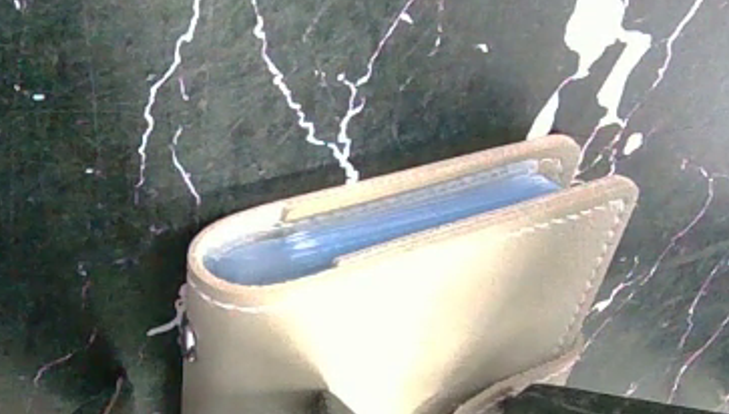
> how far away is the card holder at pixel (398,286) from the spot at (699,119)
3.1 inches
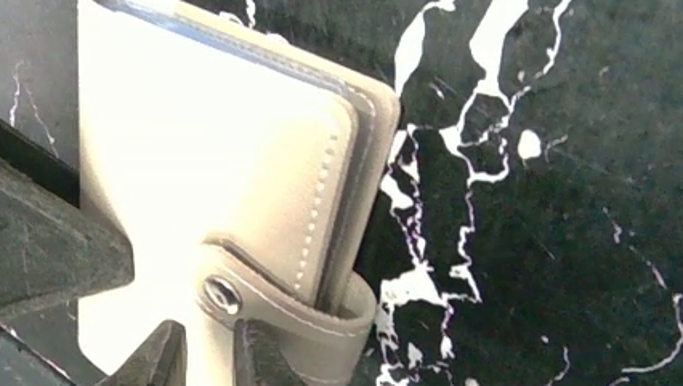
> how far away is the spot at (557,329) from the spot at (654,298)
0.7 inches
